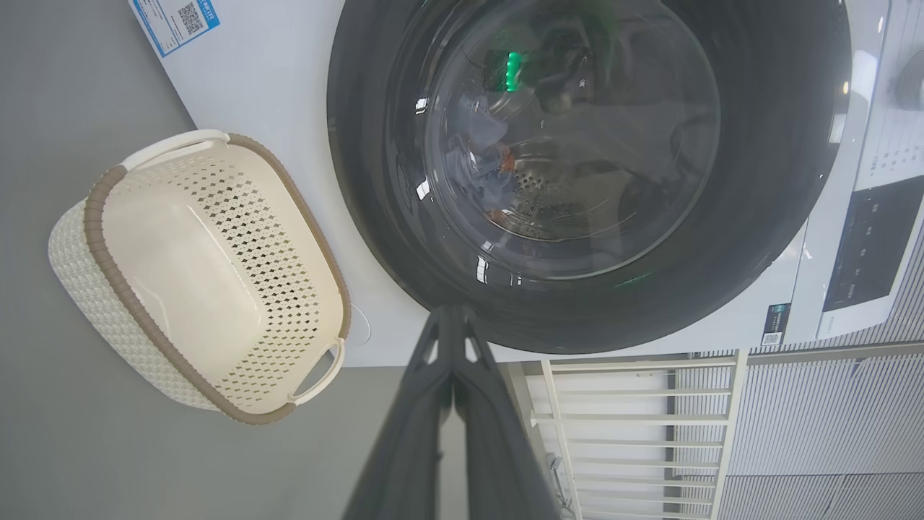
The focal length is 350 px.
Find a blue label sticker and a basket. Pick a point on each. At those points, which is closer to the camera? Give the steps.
Blue label sticker: at (181, 20), depth ≈ 36.5 cm
Basket: at (193, 266), depth ≈ 42.7 cm
Compare the depths: 36.5 < 42.7
Closer: blue label sticker
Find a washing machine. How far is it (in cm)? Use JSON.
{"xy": [621, 170], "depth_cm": 36.6}
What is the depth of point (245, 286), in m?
0.486
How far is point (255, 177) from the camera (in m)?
0.412
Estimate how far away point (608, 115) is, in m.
0.349
